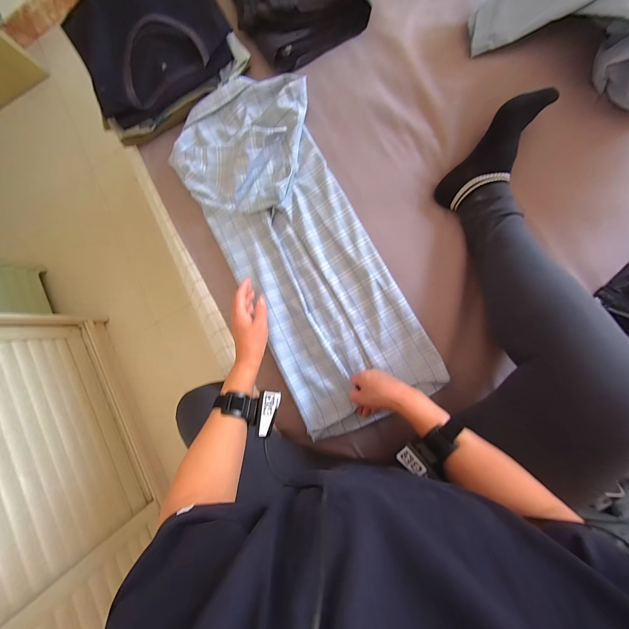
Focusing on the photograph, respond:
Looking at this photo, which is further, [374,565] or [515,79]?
[515,79]

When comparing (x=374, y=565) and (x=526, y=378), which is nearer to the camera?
(x=374, y=565)

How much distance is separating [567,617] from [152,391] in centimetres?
140.8

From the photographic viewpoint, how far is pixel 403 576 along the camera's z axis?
18.4cm

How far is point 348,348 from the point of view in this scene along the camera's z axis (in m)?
0.524

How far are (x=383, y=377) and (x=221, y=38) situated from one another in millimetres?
740

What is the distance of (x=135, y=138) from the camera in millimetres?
606

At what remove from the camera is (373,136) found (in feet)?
1.780

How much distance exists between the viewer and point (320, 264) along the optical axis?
20.92 inches

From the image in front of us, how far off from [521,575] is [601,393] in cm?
29.1

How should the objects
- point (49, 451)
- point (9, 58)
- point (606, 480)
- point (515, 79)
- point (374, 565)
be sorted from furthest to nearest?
1. point (9, 58)
2. point (49, 451)
3. point (515, 79)
4. point (606, 480)
5. point (374, 565)

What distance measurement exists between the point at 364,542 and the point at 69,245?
5.323 feet

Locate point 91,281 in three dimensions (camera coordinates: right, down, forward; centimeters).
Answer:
(-101.5, -14.9, 121.2)

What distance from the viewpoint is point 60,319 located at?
1.063 m

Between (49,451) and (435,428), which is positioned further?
(49,451)

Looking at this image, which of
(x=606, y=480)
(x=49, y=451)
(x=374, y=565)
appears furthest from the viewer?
(x=49, y=451)

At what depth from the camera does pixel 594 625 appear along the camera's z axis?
0.156 m

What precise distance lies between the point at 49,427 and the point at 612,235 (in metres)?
1.563

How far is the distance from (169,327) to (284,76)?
3.911 ft

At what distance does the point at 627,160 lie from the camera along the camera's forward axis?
1.559ft

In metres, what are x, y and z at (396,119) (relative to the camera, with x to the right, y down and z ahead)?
(0.164, -0.392, 0.536)

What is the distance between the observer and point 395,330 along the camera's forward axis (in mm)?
513

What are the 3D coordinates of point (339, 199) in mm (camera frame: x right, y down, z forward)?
(50, -228, 527)
